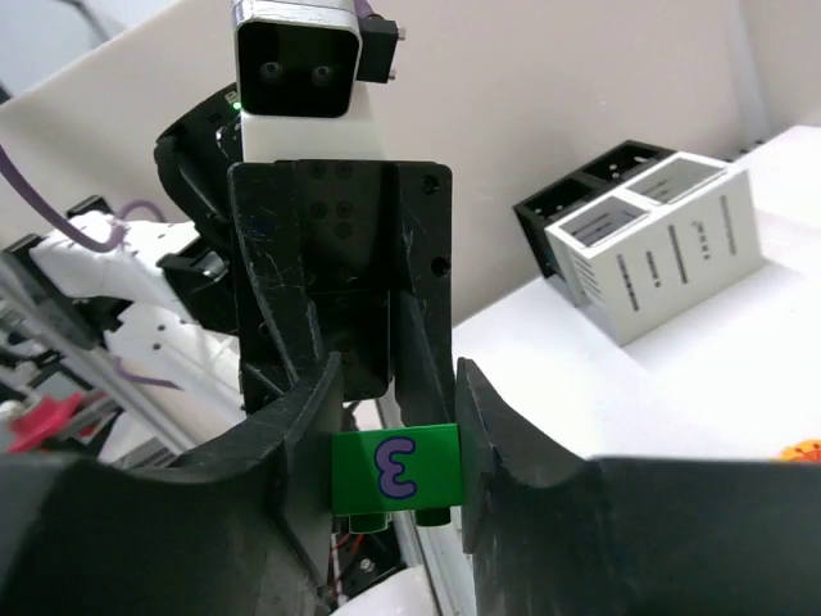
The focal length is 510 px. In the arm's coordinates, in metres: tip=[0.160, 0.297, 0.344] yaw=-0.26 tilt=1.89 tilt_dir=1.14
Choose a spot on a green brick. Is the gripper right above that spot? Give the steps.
Green brick: pixel (429, 481)
Where the gripper would land: (434, 418)
Gap right in the image ≈ 0.002 m
Gap up in the image ≈ -0.032 m
Image right, in the arm's axes = (cos(yaw), sin(yaw)) = (cos(-0.26), sin(-0.26)) = (0.966, -0.257)
Image up, in the arm's axes = (-sin(yaw), cos(yaw)) = (0.257, 0.966)
Move = gap right × image right + gap up × image up = 0.002 × (0.966, -0.257) + (-0.032) × (0.257, 0.966) = (-0.006, -0.031) m
Goal = tip + move = (0.160, 0.297) + (-0.006, -0.031) = (0.154, 0.266) m
Length of the move = √((-0.006)² + (-0.031)²) = 0.032 m
Lined up (within 0.02 m)? 0.032 ≥ 0.02, so no
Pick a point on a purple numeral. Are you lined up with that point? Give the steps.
Purple numeral: pixel (394, 488)
Where the gripper would land: (434, 418)
Gap right in the image ≈ -0.006 m
Gap up in the image ≈ -0.034 m
Image right, in the arm's axes = (cos(yaw), sin(yaw)) = (cos(-0.26), sin(-0.26)) = (0.966, -0.257)
Image up, in the arm's axes = (-sin(yaw), cos(yaw)) = (0.257, 0.966)
Move = gap right × image right + gap up × image up = -0.006 × (0.966, -0.257) + (-0.034) × (0.257, 0.966) = (-0.015, -0.031) m
Goal = tip + move = (0.160, 0.297) + (-0.015, -0.031) = (0.145, 0.266) m
Length of the move = √((-0.015)² + (-0.031)²) = 0.034 m
Lined up (within 0.02 m)? 0.034 ≥ 0.02, so no
